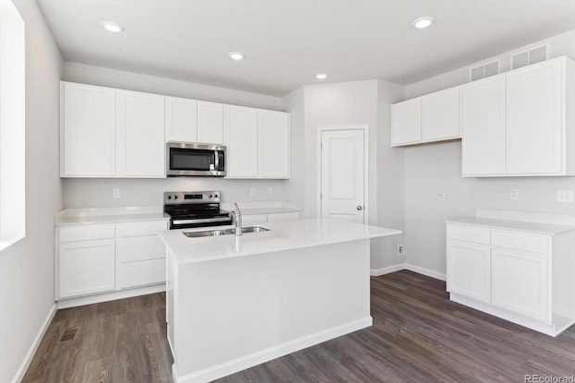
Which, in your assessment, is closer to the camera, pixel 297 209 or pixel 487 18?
pixel 487 18

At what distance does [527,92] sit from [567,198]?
3.47 feet

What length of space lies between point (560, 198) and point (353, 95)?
258cm

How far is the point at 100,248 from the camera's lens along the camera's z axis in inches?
130

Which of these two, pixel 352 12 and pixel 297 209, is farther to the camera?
pixel 297 209

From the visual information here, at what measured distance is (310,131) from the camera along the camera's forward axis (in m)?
4.46

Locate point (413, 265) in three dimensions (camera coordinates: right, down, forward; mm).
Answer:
(1819, 1068, 4488)

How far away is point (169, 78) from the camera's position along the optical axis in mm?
4180

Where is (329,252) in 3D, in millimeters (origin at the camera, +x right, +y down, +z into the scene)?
(347, 507, 2585)

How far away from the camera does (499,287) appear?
2.90 meters

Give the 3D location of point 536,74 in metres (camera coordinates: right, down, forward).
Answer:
(2.29, -1.08, 2.84)

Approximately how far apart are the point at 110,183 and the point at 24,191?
5.98 ft

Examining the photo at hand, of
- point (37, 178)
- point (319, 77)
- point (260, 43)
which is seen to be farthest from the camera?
point (319, 77)

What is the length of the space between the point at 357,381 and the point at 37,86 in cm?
319

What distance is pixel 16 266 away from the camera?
1.98 metres

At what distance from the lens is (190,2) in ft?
7.94

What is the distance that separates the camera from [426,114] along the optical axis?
3.87m

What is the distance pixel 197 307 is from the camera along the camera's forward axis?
2.02 m

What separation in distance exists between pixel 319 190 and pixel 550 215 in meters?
2.56

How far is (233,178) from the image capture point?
14.7 ft

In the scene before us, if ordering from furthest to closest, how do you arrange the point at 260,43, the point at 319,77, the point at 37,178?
the point at 319,77
the point at 260,43
the point at 37,178

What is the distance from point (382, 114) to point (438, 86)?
0.77 metres

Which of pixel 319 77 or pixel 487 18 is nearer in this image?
pixel 487 18
